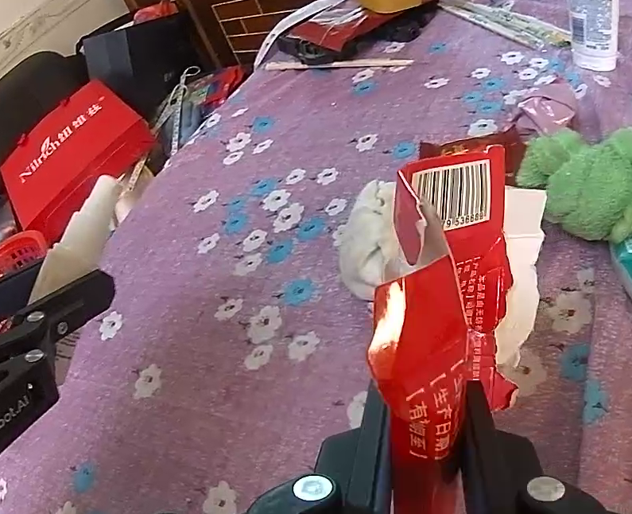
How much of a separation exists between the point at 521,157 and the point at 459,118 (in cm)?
10.2

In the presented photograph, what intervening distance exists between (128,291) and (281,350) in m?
0.17

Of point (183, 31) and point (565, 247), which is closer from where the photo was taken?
point (565, 247)

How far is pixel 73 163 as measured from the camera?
96.4cm

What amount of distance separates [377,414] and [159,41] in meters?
1.36

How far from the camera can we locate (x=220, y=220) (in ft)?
1.32

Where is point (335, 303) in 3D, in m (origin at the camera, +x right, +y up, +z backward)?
(0.011, -0.028, -0.297)

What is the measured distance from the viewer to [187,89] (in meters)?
1.24

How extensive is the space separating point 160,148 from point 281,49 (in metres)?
0.61

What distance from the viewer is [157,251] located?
1.350 feet

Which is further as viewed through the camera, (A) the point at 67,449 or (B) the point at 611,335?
(A) the point at 67,449

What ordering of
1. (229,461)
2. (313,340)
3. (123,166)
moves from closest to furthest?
(229,461) → (313,340) → (123,166)

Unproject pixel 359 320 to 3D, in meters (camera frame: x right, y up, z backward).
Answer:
(0.025, -0.037, -0.280)

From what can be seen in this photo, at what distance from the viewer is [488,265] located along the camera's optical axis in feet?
0.41

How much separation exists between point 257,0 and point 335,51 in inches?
29.18

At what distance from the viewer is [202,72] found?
1382 mm

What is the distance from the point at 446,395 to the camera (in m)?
0.09

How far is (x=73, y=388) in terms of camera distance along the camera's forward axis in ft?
1.11

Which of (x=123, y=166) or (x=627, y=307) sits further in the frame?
(x=123, y=166)

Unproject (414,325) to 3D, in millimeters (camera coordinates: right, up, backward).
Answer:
(19, -13, -93)

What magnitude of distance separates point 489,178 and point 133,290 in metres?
0.33

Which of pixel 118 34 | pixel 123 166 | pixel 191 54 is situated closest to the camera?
pixel 123 166

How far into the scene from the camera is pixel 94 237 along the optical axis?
0.694 ft
